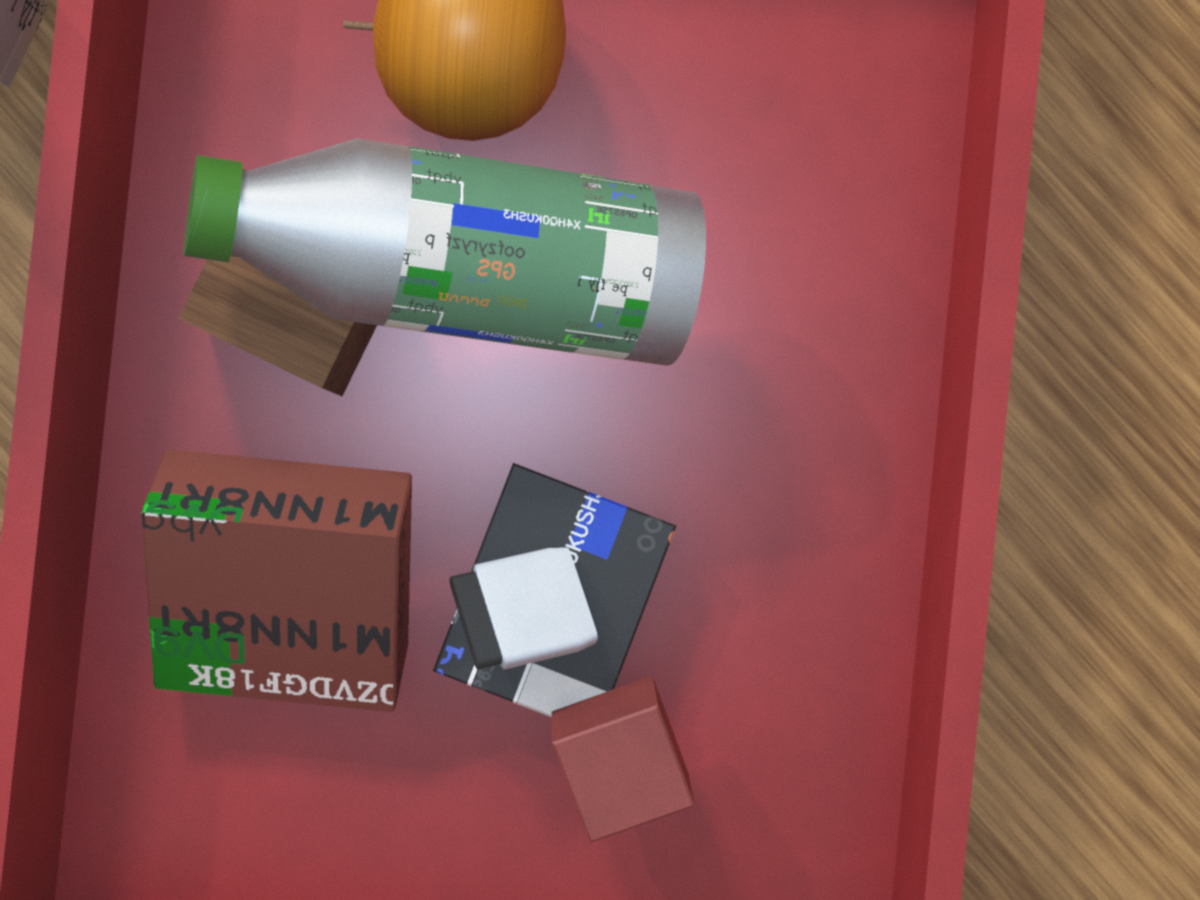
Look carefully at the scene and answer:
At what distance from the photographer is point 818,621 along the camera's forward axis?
75.3 cm

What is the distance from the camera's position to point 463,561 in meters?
0.75

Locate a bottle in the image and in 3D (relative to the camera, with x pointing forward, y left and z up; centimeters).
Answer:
(463, 246), at (65.5, 4.0, 5.9)

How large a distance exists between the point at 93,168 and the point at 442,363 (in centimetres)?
13.1

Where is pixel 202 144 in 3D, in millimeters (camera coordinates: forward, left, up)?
(759, 134, 103)

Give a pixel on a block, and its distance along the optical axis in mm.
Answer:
(621, 759), 688 mm

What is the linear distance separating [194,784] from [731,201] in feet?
0.87

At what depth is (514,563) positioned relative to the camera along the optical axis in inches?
28.00

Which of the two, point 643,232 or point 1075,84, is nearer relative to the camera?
point 643,232

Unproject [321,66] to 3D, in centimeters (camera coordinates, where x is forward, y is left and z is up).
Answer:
(75.9, 9.4, 12.9)

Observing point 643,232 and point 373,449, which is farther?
point 373,449

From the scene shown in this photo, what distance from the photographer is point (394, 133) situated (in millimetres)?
758

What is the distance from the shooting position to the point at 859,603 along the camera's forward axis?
75.3cm

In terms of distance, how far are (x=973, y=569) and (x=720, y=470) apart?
10.7 cm

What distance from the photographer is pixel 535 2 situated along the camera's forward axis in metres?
0.70

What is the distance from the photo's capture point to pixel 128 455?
756 millimetres

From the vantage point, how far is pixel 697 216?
26.70 inches

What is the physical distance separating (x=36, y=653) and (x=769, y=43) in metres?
0.31
